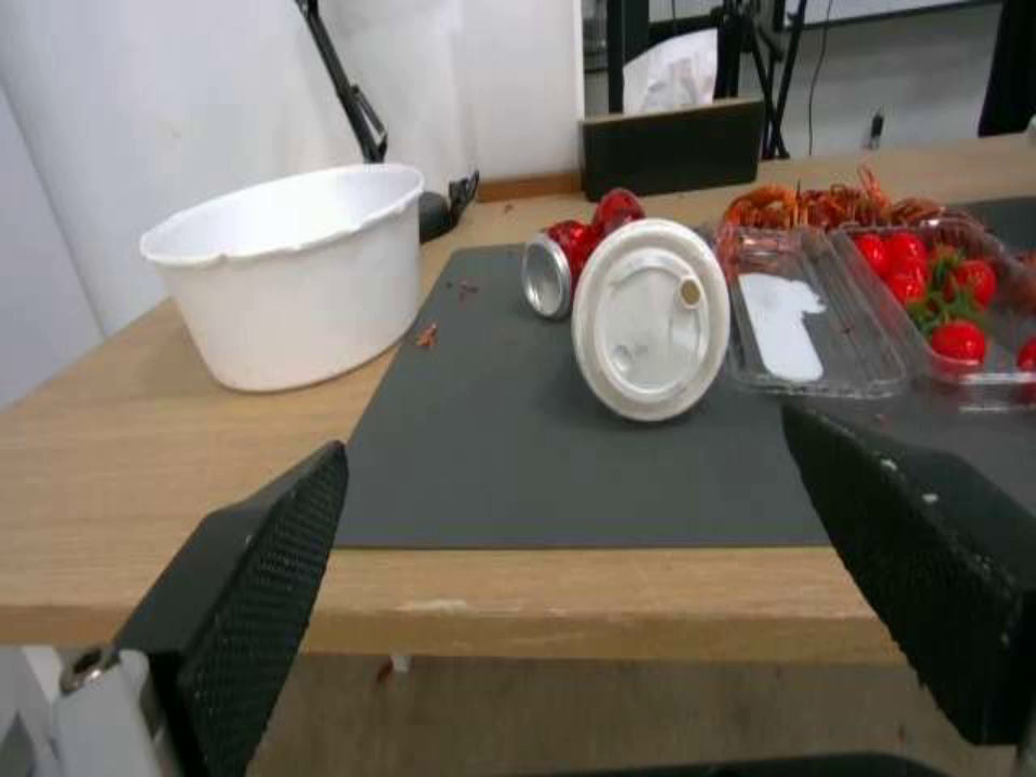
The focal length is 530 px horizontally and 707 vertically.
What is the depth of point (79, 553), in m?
0.305
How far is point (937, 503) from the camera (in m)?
0.078
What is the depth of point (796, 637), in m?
0.217
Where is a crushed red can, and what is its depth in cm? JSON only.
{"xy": [556, 257], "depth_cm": 42.1}
